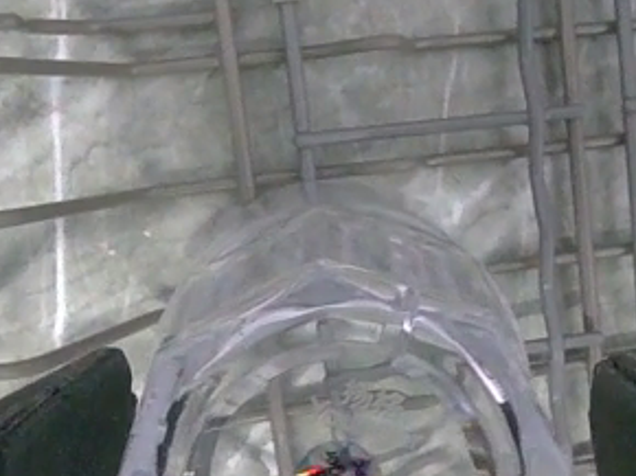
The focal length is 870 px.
[request] Tell me the distance from the viewpoint to the point at <632, 424>. Report lengths in centimeters.
[reply] 12.4 cm
[request] What's the spatial distance between the point at <632, 424> and the point at <610, 49>? Report lengths in centimeters.
[reply] 12.7 cm
[request] What's the camera's distance to the point at <376, 110>? Report lengths in centimeters.
[reply] 21.6 cm
[request] Next, the distance between the point at <376, 110> and the point at <167, 86>. Report lengths in centimeters.
[reply] 5.1 cm
[request] What distance is there between the point at <595, 36> and the point at <582, 194>? Report lengths in centimeters.
[reply] 4.1 cm
[request] What's the depth of the point at <16, 29> in this frame? Report lengths in centimeters.
[reply] 20.5 cm
